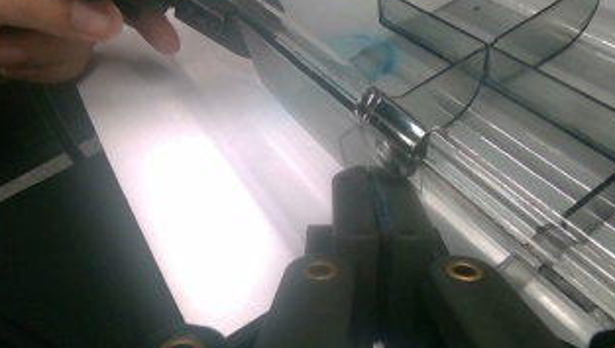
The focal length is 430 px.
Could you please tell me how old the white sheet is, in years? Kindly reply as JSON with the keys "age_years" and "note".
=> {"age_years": null, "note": "The age of the white sheet can't be told from the photo."}
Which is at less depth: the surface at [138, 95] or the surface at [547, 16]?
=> The surface at [547, 16].
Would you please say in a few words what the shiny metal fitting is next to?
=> Clear plastic compartments
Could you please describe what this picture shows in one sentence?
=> A black gripper is close to a shiny metal fitting beside clear plastic compartments, with a brightly lit white sheet to the left and a person's fingers at the top left.
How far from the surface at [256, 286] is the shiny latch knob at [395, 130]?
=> ~7.0 cm.
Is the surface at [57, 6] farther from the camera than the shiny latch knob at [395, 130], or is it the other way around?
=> The surface at [57, 6].
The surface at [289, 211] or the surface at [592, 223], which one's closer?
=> The surface at [592, 223].
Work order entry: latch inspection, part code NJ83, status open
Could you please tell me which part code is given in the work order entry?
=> The part code in the work order entry is NJ83.
